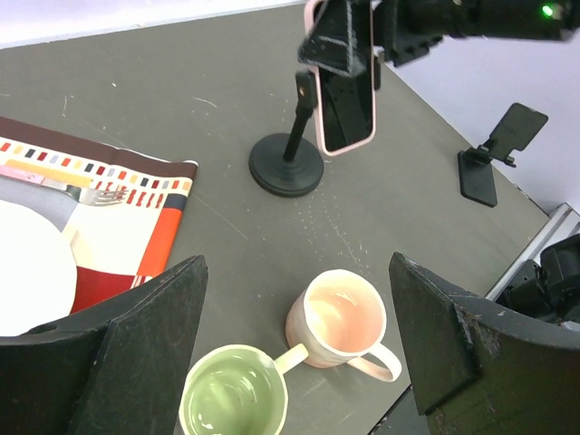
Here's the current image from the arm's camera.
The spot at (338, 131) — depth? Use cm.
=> 37.3 cm
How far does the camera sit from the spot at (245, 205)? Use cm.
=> 48.7 cm
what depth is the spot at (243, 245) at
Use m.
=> 0.455 m
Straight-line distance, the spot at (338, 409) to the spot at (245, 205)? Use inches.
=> 10.8 in
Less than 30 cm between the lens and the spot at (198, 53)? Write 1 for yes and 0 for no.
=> 0
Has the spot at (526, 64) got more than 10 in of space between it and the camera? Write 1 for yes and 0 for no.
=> 1
